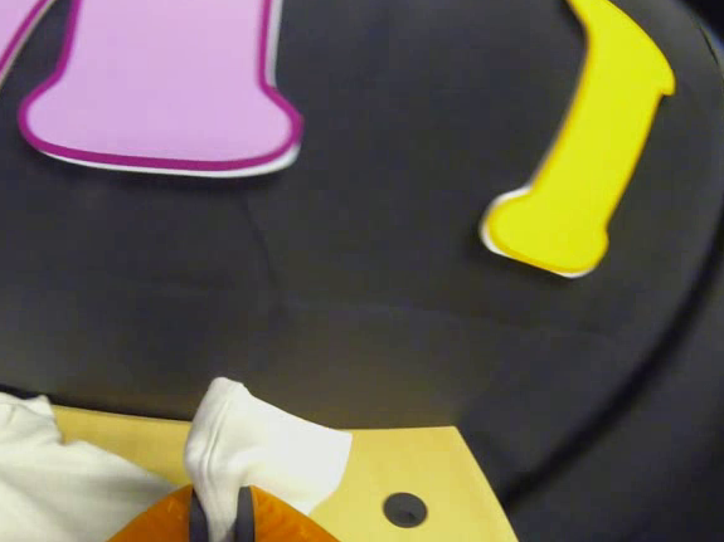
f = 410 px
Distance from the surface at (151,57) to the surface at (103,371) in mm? Around 293 mm.
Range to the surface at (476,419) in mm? Somewhere near 518 mm.
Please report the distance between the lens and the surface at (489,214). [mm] 294 mm, roughly.
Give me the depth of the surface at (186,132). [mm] It's roughly 188 mm from the lens.
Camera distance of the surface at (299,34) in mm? That's 184 mm.
